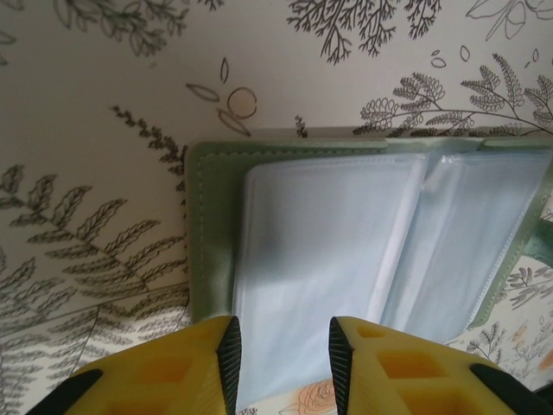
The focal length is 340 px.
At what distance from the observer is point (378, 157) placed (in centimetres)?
9.9

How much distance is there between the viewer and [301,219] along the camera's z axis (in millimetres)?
96

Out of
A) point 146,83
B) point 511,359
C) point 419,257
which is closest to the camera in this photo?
point 146,83

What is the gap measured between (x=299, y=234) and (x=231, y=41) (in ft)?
0.17

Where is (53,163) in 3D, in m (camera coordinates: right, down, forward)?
(-0.047, -0.009, 0.070)

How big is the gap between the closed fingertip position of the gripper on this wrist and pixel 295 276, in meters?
0.02

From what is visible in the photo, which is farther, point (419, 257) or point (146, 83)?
point (419, 257)

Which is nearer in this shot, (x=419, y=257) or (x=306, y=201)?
(x=306, y=201)

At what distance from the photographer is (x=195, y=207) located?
86 millimetres

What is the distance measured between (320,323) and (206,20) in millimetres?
101

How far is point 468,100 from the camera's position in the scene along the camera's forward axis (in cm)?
11.1

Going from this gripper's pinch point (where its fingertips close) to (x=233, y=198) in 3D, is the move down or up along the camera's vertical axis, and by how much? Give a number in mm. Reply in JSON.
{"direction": "up", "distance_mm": 37}

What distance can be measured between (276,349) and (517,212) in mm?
120

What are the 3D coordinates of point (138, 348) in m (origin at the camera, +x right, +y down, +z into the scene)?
(-0.030, 0.030, 0.071)

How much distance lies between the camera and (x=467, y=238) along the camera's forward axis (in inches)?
5.42

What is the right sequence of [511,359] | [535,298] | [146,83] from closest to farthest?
[146,83] → [535,298] → [511,359]

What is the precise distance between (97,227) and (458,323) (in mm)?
174

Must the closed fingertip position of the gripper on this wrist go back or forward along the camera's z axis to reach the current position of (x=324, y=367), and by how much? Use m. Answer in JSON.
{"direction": "forward", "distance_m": 0.043}

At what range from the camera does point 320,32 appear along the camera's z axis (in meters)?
0.08

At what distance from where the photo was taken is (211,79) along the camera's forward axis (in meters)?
0.07

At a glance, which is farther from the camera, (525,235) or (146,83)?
(525,235)

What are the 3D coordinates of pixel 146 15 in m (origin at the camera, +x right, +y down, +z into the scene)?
(-0.026, -0.037, 0.065)

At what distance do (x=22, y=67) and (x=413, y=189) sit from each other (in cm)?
10.5

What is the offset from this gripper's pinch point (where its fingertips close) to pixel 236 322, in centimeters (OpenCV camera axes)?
(-1.3, -0.4, -0.5)

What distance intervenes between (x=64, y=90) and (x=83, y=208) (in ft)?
0.09

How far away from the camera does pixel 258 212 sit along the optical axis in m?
0.09

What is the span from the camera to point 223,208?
0.289ft
